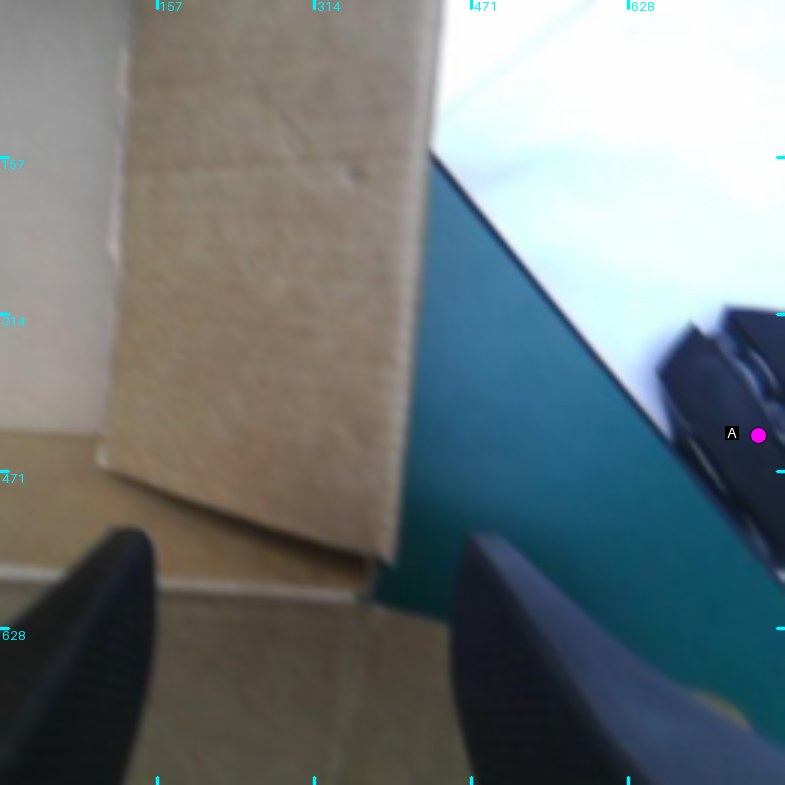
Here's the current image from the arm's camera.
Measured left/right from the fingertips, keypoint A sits 168 millimetres right.
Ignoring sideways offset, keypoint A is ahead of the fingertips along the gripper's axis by 180 millimetres.
